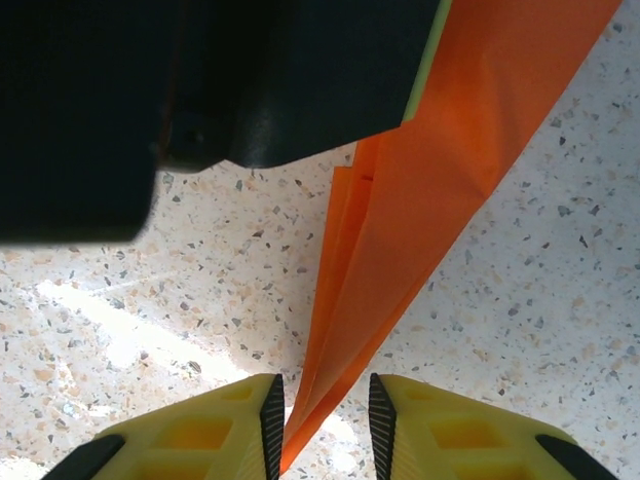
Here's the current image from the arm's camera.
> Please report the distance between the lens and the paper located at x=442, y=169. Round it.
11 centimetres
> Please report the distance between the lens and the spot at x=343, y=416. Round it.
13 centimetres
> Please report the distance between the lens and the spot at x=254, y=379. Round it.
8 centimetres
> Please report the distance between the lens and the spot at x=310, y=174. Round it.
12 centimetres
